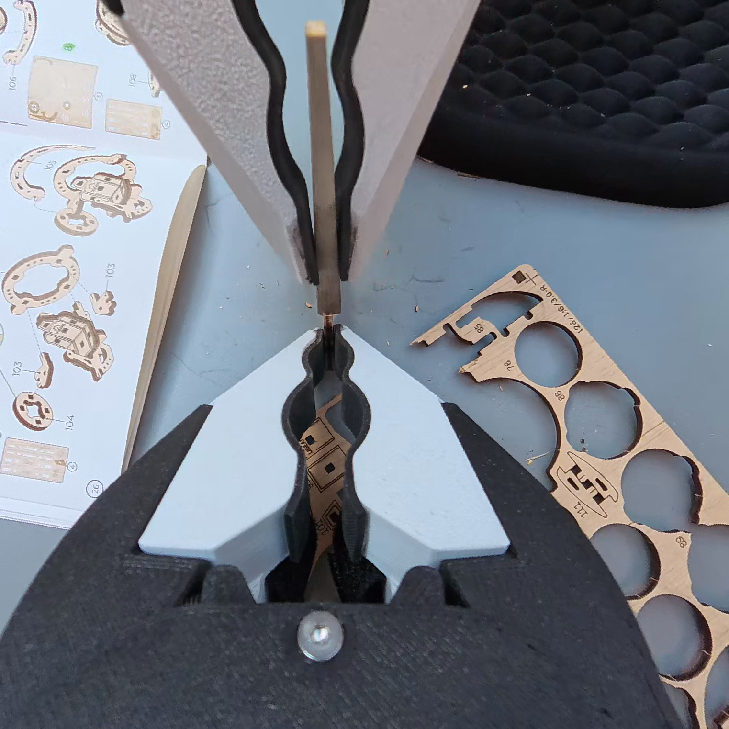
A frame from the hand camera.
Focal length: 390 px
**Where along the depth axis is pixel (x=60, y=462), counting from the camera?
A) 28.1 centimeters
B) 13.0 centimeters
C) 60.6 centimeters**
B

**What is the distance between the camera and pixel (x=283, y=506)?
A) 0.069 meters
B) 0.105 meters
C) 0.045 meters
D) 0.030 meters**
A

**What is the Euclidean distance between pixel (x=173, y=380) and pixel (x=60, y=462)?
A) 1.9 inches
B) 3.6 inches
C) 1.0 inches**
A

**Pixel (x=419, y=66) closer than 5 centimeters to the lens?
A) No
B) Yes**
A

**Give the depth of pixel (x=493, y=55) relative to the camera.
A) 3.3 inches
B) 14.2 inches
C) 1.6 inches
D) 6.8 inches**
D

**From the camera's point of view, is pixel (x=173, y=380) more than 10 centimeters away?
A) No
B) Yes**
B

